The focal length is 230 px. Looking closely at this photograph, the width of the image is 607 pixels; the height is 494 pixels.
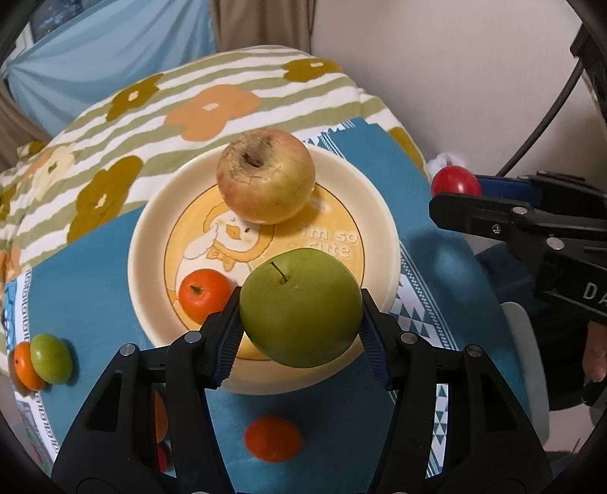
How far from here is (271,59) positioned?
0.752 m

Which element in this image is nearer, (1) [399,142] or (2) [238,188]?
(2) [238,188]

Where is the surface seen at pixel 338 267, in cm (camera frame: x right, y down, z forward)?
(1.4, 1.4, 8.9)

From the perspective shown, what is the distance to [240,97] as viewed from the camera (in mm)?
604

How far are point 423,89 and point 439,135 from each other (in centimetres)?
16.5

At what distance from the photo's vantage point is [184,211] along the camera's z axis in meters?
0.187

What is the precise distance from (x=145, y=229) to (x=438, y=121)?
2.641 ft

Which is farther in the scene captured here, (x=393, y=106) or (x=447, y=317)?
(x=393, y=106)

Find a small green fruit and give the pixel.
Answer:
[51, 357]

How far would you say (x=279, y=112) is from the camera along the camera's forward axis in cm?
56.5

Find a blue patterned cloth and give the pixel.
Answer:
[95, 296]

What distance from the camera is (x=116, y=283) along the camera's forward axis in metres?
0.161

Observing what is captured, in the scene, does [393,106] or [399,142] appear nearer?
[399,142]

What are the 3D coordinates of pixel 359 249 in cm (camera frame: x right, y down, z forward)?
(4.4, 1.3, 17.7)

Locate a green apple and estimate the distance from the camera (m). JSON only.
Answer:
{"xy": [301, 307], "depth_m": 0.075}

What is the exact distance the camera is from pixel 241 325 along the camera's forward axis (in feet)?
0.304

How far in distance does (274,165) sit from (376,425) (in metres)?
0.195

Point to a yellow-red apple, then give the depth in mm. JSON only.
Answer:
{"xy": [266, 176], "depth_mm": 140}

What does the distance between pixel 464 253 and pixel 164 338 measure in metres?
0.247

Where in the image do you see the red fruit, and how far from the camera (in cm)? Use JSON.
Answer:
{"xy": [455, 181], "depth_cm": 9.4}

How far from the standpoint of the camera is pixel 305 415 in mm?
124

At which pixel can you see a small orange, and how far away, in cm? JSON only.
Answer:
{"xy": [205, 295], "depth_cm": 13.0}

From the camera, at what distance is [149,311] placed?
0.419 feet
